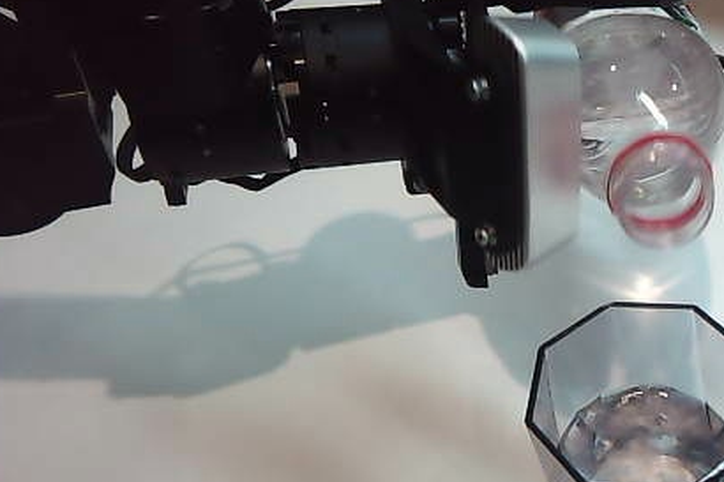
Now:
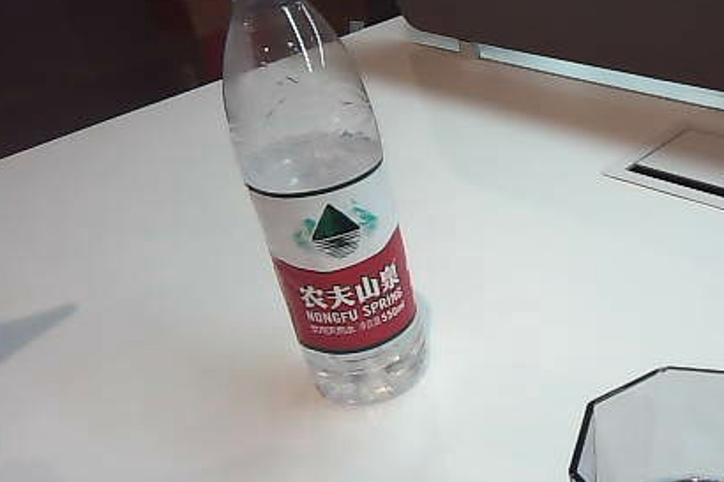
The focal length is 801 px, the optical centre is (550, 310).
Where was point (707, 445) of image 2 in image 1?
[653, 364]
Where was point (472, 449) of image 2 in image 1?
[439, 355]
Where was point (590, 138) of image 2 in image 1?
out of view
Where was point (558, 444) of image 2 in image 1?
[520, 343]
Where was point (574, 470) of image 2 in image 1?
[530, 418]
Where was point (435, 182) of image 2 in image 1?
hidden
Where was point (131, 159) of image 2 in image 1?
hidden
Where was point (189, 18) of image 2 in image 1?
out of view
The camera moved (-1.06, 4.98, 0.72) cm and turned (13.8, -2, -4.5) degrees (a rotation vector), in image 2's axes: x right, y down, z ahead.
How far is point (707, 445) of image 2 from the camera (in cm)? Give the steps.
In image 1: (653, 364)
Lens distortion: small
Without the rotation = (653, 364) rotated by (-13.8, 2, 4.5) degrees = (675, 575)
Parallax in y = 575 − 445 = 130 px
Pixels from centre = 575 − 310 = 265 px
Depth = (focal length × move down − pixels from centre × move ahead) / parallax = (801 × 4.98 − 265 × 0.72) / 130 = (3988.98 − 190.8) / 130 = 3798.18 / 130 = 29.2 cm
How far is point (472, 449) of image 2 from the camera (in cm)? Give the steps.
In image 1: (439, 355)
Lens distortion: small
Without the rotation = (439, 355) rotated by (-13.8, 2, 4.5) degrees = (452, 546)
Parallax in y = 546 − 449 = 97 px
Pixels from centre = 546 − 310 = 236 px
Depth = (focal length × move down − pixels from centre × move ahead) / parallax = (801 × 4.98 − 236 × 0.72) / 97 = (3988.98 − 169.92) / 97 = 3819.06 / 97 = 39.4 cm
